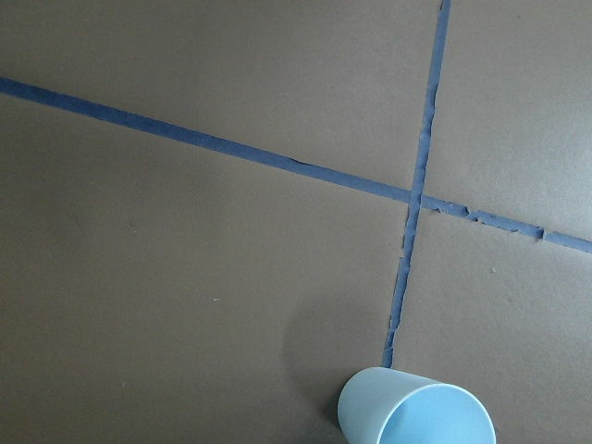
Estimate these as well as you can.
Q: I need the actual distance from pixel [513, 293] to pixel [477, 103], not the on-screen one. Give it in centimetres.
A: 16.2
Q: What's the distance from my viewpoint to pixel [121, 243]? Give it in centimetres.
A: 27.8
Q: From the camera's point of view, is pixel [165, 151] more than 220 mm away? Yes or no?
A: yes
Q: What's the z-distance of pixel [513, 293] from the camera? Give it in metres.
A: 0.356
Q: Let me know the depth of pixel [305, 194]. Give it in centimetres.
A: 31.4
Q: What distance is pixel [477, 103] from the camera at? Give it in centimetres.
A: 36.0
